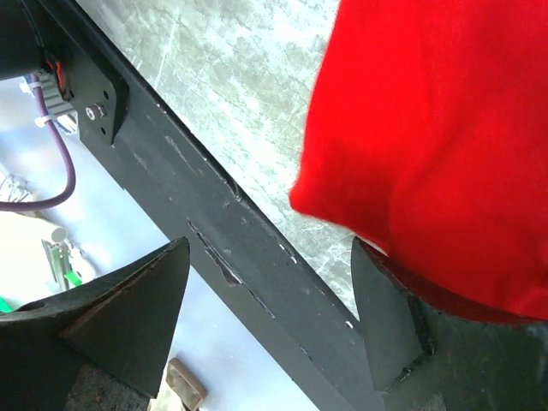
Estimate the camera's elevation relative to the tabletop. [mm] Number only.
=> 124
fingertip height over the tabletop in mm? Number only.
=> 39
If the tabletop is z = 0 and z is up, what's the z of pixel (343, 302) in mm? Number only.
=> 0
